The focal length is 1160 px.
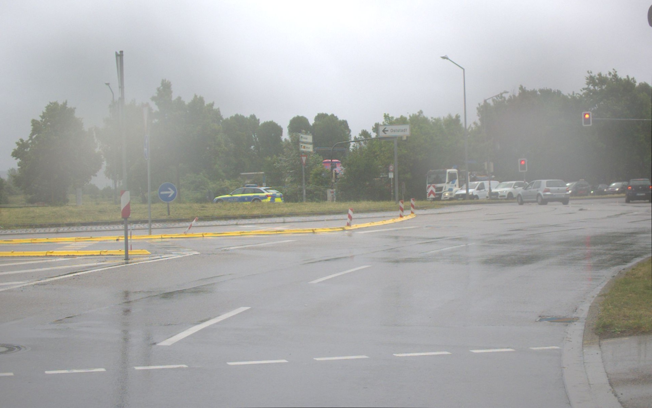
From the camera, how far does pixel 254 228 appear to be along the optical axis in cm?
3135

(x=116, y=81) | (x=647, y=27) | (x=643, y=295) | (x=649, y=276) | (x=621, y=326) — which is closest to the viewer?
(x=647, y=27)

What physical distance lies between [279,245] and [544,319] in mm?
12255

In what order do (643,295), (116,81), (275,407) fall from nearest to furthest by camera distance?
(275,407) → (643,295) → (116,81)

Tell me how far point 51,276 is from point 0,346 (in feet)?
24.2

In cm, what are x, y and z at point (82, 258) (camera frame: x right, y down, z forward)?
(-443, 106, 2135)

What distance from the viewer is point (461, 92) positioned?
149 feet

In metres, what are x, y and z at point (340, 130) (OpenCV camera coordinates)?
(0.65, -2.69, 45.61)

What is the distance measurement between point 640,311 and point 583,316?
0.93 metres

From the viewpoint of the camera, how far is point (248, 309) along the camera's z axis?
13.1 meters

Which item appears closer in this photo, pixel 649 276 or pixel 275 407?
pixel 275 407

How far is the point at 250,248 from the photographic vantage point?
2320 centimetres

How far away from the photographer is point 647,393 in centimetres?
822

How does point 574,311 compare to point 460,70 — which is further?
point 460,70

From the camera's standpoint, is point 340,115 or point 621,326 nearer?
point 621,326

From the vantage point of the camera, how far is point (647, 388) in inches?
330

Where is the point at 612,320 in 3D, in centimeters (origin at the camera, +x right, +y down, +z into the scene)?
(288, 119, 1158)

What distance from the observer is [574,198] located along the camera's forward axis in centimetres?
6406

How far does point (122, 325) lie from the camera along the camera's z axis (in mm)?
20718

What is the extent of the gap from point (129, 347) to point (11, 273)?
11.4 feet

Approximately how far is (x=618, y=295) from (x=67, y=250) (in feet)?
38.8

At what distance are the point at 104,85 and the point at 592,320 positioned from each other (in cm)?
1105

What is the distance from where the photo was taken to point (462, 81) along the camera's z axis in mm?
45301
